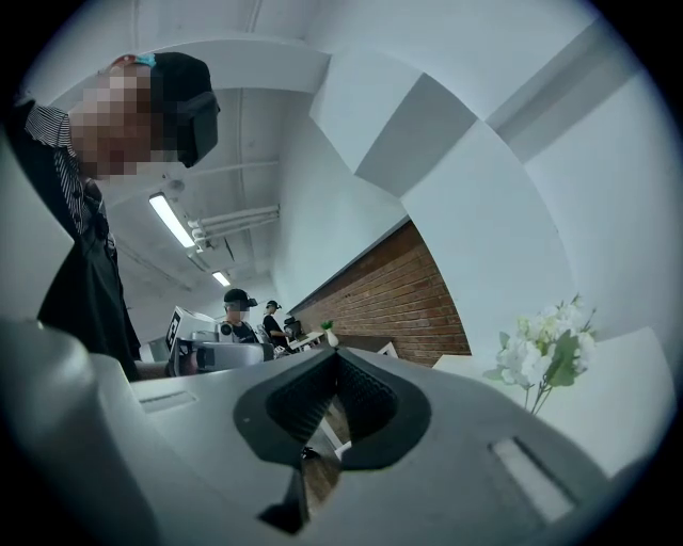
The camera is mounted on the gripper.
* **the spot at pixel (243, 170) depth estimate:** 1.729 m
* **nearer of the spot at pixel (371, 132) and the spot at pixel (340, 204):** the spot at pixel (371, 132)
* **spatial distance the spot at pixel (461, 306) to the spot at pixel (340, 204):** 0.913 m
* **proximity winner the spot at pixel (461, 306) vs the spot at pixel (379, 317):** the spot at pixel (461, 306)
